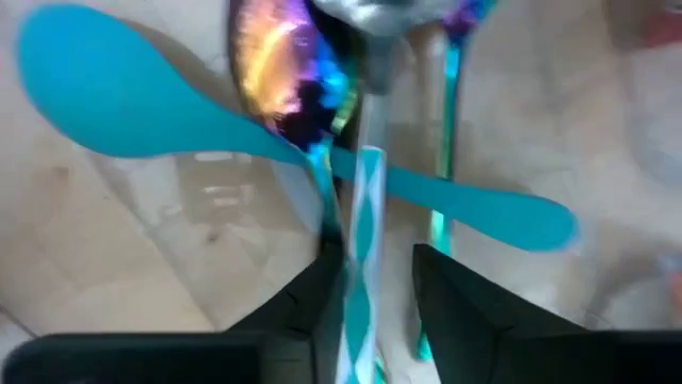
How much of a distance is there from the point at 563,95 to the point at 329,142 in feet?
0.265

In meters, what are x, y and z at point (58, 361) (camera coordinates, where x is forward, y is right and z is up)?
(0.036, -0.030, -0.017)

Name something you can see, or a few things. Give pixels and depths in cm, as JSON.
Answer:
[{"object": "teal spoon", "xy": [140, 96], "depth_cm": 8.6}, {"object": "iridescent spoon", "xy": [279, 74], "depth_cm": 8.3}]

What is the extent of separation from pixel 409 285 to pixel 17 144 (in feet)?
0.432

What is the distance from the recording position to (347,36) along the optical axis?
0.083 m

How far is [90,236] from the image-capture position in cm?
11.4

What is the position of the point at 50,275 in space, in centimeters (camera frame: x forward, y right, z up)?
(11.7, -10.1, -2.8)

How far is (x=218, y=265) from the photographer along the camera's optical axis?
0.121m

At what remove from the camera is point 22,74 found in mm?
88

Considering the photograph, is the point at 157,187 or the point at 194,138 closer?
the point at 194,138

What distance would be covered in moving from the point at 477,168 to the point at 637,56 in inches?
2.38

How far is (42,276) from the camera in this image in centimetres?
11.7

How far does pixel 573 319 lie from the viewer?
0.143m

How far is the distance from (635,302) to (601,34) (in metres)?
0.108

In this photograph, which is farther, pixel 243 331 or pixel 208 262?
pixel 208 262

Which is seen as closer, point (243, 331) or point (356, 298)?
point (243, 331)

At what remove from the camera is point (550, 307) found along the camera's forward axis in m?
0.139

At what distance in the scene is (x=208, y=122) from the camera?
0.085m
